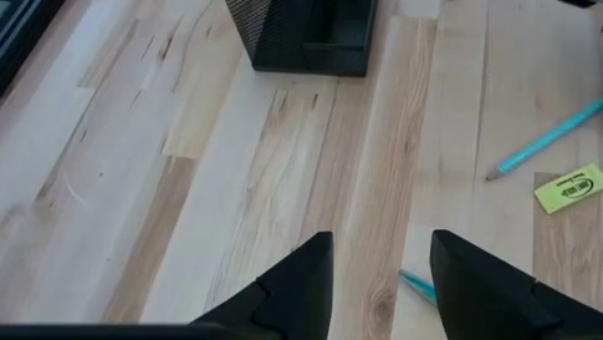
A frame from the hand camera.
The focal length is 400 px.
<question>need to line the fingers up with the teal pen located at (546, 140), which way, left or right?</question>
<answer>Going by the photo, right.</answer>
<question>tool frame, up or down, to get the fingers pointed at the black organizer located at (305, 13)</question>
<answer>You'd move up.</answer>
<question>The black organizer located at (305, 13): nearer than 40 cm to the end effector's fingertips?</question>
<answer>Yep</answer>
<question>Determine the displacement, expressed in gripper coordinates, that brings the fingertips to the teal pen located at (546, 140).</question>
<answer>Go 14.3 cm to the right, 2.1 cm down and 20.7 cm forward.</answer>
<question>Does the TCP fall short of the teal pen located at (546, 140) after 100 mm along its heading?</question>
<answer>Yep</answer>
